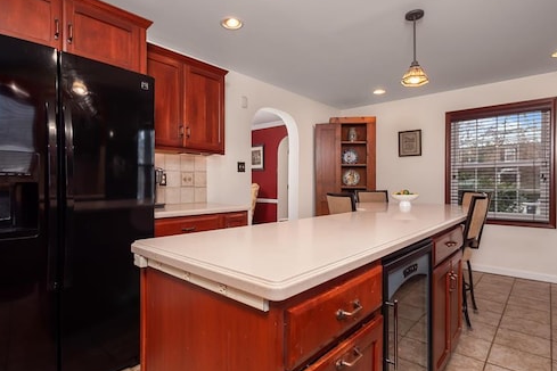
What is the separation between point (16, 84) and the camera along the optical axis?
1515 millimetres

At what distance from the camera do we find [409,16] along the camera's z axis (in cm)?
249

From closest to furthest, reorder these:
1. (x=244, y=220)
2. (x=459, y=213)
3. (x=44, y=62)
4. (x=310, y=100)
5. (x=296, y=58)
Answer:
(x=44, y=62) → (x=459, y=213) → (x=244, y=220) → (x=296, y=58) → (x=310, y=100)

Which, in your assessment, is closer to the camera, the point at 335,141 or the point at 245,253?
the point at 245,253

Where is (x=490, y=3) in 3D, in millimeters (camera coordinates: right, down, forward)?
(1491, -1271, 2348)

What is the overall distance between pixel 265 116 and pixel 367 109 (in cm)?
216

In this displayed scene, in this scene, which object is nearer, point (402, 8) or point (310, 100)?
point (402, 8)

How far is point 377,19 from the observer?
2.55m

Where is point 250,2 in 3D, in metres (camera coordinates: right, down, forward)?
(-0.20, -1.28, 2.32)

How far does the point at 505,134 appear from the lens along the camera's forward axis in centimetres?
399

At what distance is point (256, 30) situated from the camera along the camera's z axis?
8.88 ft

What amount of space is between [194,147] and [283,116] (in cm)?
195

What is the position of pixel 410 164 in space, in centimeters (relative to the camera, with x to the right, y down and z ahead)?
(193, -29, 469)

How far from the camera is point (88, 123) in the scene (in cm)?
174

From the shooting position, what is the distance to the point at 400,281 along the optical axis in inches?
42.9

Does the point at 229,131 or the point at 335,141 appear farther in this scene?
the point at 335,141

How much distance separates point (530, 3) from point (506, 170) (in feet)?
7.26

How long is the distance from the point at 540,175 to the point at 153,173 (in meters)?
4.24

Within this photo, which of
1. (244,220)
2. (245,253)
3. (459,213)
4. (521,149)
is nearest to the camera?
(245,253)

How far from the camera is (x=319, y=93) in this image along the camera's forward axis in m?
4.53

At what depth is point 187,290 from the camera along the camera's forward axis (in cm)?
85

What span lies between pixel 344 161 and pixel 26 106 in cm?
414

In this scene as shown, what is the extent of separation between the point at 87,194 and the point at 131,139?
16.4 inches
